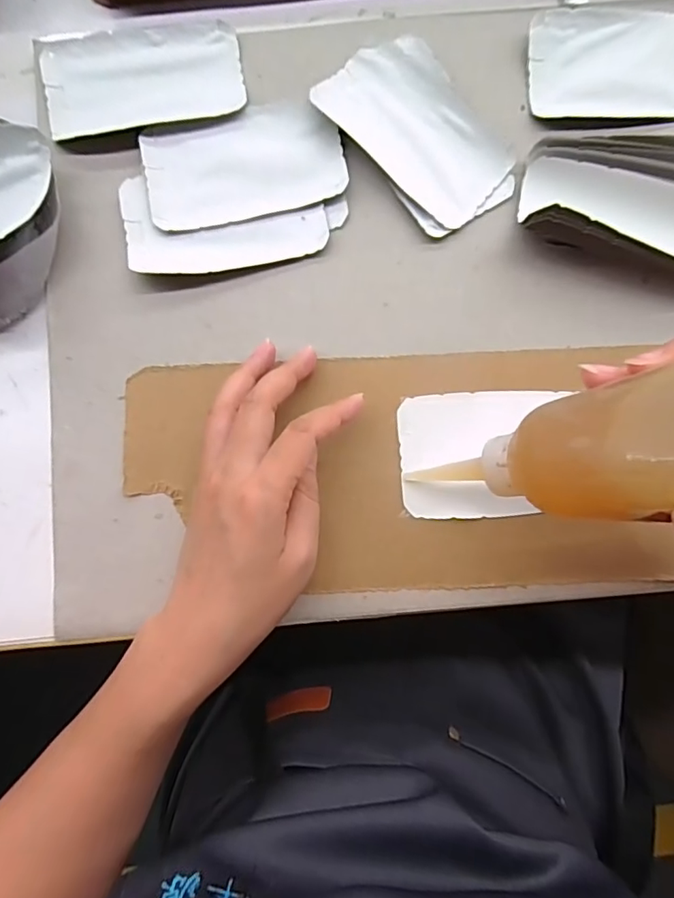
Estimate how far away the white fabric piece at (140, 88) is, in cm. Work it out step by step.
Opposite edges: (44, 92), (241, 61)
Physical size ≈ 12.1 cm
Size in the image = √((241 − 44)² + (92 − 61)²) = 199 px
Focal length ≈ 520 px
Depth = focal length × physical size / size in the image = 520 × 12.1 / 199 = 31.6 cm
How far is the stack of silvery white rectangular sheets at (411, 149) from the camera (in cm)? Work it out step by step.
Opposite edges: (353, 55), (481, 214)
Physical size ≈ 12.2 cm
Size in the image = √((481 − 353)² + (214 − 55)²) = 204 px
Depth = focal length × physical size / size in the image = 520 × 12.2 / 204 = 31.1 cm
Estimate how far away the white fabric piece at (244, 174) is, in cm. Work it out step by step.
Opposite edges: (146, 186), (340, 143)
Physical size ≈ 12.0 cm
Size in the image = √((340 − 146)² + (186 − 143)²) = 199 px
Depth = focal length × physical size / size in the image = 520 × 12.0 / 199 = 31.4 cm
